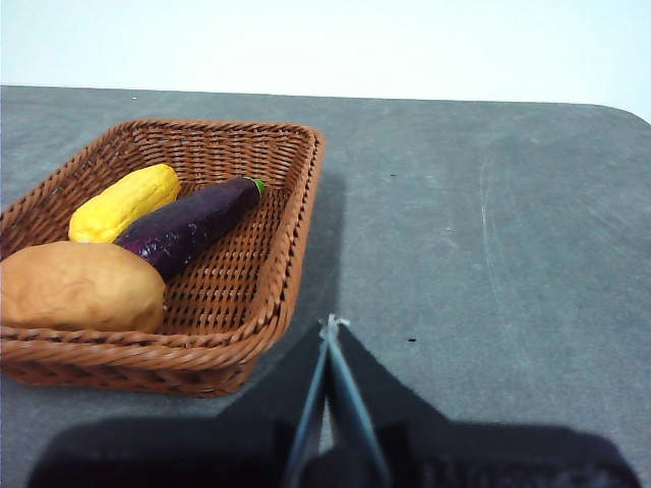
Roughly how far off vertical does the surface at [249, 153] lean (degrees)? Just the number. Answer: 16
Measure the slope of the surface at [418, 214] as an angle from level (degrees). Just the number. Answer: 0
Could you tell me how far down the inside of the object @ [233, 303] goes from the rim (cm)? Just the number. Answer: 5.5
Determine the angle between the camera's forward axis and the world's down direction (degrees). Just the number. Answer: 56
